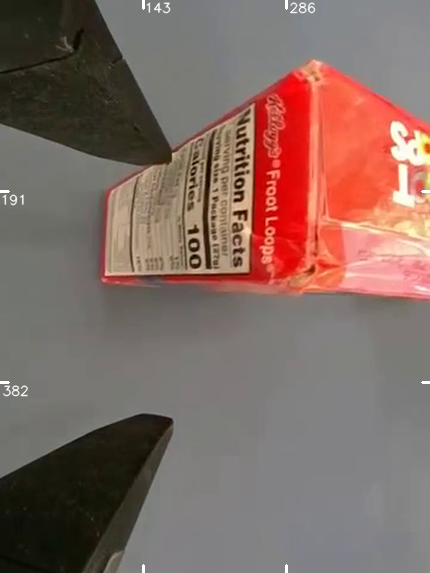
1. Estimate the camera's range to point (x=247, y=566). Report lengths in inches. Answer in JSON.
{"answer_in": 8.1}
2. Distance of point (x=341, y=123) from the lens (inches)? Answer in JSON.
{"answer_in": 2.8}
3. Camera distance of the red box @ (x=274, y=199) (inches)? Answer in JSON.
{"answer_in": 3.0}
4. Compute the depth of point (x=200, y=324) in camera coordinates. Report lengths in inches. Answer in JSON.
{"answer_in": 7.7}
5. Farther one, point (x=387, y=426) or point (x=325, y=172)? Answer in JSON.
{"answer": "point (x=387, y=426)"}
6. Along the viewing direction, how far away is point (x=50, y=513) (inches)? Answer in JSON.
{"answer_in": 3.0}
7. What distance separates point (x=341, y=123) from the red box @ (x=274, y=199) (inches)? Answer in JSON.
{"answer_in": 0.7}
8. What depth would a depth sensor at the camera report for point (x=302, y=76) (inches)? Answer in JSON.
{"answer_in": 2.8}
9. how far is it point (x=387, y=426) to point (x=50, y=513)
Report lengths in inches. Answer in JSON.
{"answer_in": 9.8}
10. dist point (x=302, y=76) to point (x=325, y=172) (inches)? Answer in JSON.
{"answer_in": 0.8}
